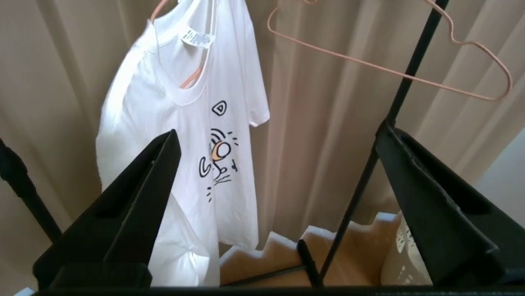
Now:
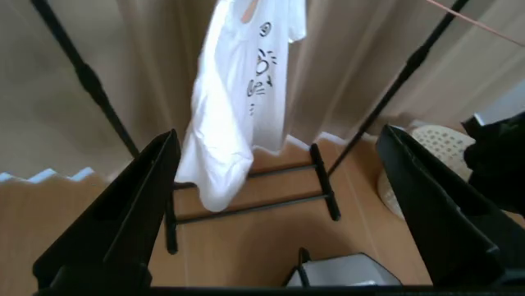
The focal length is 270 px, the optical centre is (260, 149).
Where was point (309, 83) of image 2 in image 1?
[284, 171]
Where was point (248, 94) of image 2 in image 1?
[201, 175]
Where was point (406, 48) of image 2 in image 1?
[374, 128]
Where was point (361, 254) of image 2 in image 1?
out of view
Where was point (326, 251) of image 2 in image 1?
out of view
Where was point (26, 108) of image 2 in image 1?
out of view
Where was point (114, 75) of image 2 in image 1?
[64, 170]
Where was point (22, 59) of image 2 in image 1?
out of view
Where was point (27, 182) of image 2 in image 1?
out of view
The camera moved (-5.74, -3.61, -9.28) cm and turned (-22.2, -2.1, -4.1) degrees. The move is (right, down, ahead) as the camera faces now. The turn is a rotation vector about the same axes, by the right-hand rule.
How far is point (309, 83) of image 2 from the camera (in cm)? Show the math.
In image 1: (284, 171)
Lens distortion: small
Without the rotation = (284, 171) rotated by (22.2, 2.1, 4.1) degrees = (298, 66)
Disparity in y = 66 - 83 = -17 px
Pixels from centre = 66 - 149 = -83 px
Depth = (focal length * move down - pixels from centre * move ahead) / disparity = (270 * (-3.61) - (-83) * (-9.28)) / (-17) = (-974.7 - 770.24) / (-17) = -1744.94 / (-17) = 102.6 cm
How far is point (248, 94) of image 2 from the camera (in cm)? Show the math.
In image 1: (201, 175)
Lens distortion: small
Without the rotation = (201, 175) rotated by (22.2, 2.1, 4.1) degrees = (211, 64)
Disparity in x = 211 - 248 = -37 px
Pixels from centre = 211 - 260 = -49 px
Depth = (focal length * move right - pixels from centre * move ahead) / disparity = (270 * (-5.74) - (-49) * (-9.28)) / (-37) = (-1549.8 - 454.72) / (-37) = -2004.52 / (-37) = 54.2 cm
